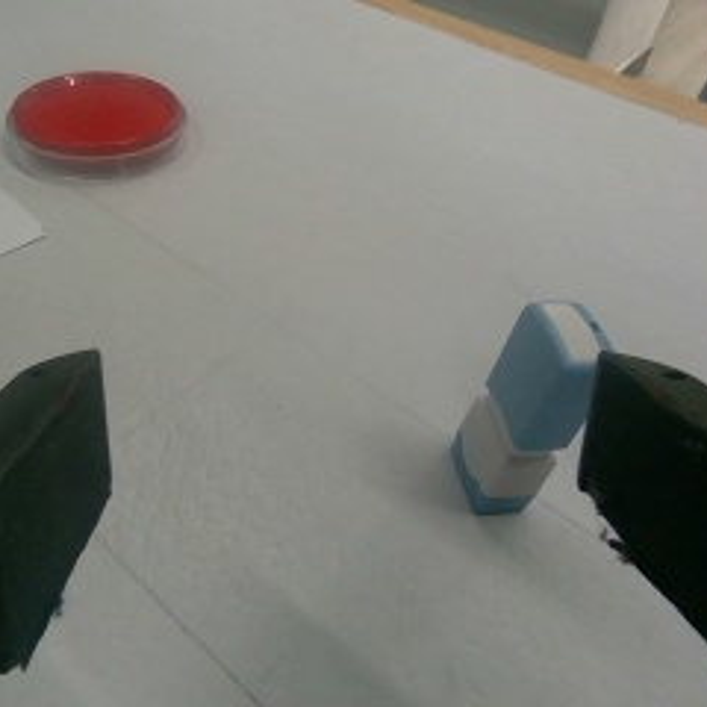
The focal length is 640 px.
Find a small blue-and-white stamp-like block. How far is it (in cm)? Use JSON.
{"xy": [555, 346], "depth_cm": 13.9}
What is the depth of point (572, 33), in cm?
150.8
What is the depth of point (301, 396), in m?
0.202
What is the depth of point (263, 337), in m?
0.219
